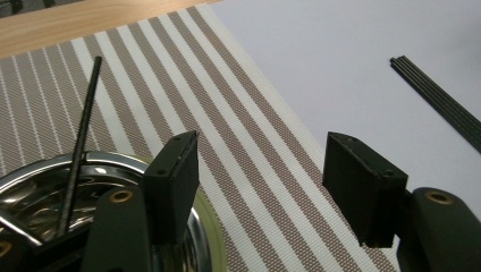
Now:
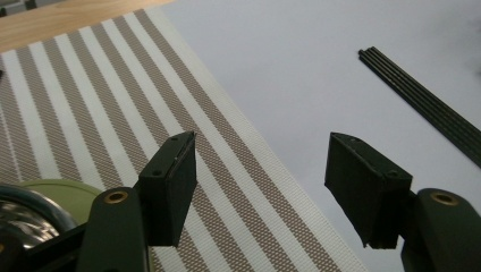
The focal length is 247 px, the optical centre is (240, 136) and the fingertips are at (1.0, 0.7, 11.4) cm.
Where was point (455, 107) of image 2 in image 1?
[473, 112]
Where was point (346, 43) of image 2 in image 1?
[379, 51]
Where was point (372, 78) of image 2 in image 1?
[402, 84]
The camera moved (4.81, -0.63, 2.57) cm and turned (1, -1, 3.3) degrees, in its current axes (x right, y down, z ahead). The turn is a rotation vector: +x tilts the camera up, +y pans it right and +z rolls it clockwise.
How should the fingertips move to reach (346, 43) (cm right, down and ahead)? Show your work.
Match in image 1: (379, 51)
Lens distortion: small
Without the rotation = (379, 51) rotated by (-1, 1, -3.3) degrees = (379, 47)
Shift in x = 379 − 346 = 33 px
Pixels from centre = 379 − 240 = 139 px
Depth = (focal length × move right − pixels from centre × move ahead) ÷ shift = (247 × 4.81 − 139 × 2.57) ÷ 33 = (1188.07 − 357.23) ÷ 33 = 830.84 ÷ 33 = 25.2 cm
Right of the camera = (x − centre x) × depth ÷ focal length = (346 − 240) × 25.2 ÷ 247 = 10.8 cm
Down from the camera = (y − centre y) × depth ÷ focal length = (43 − 136) × 25.2 ÷ 247 = -9.5 cm
From the fingertips = (right, down, depth) − fingertips = (10.8, -9.5, 25.2) − (1.0, 0.7, 11.4) = (9.8, -10.2, 13.8) cm
Between the fingers? no
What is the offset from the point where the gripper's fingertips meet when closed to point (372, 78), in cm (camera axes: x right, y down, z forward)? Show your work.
Match in image 1: (402, 84)
Lens distortion: small
Without the rotation = (402, 84) rotated by (-1, 1, -3.3) degrees = (404, 78)
Shift in x = 404 − 372 = 32 px
Pixels from centre = 404 − 240 = 164 px
Depth = (focal length × move right − pixels from centre × move ahead) ÷ shift = (247 × 4.81 − 164 × 2.57) ÷ 32 = (1188.07 − 421.48) ÷ 32 = 766.59 ÷ 32 = 24.0 cm
Right of the camera = (x − centre x) × depth ÷ focal length = (372 − 240) × 24.0 ÷ 247 = 12.8 cm
Down from the camera = (y − centre y) × depth ÷ focal length = (78 − 136) × 24.0 ÷ 247 = -5.6 cm
From the fingertips = (right, down, depth) − fingertips = (12.8, -5.6, 24.0) − (1.0, 0.7, 11.4) = (11.8, -6.3, 12.6) cm
Between the fingers? no
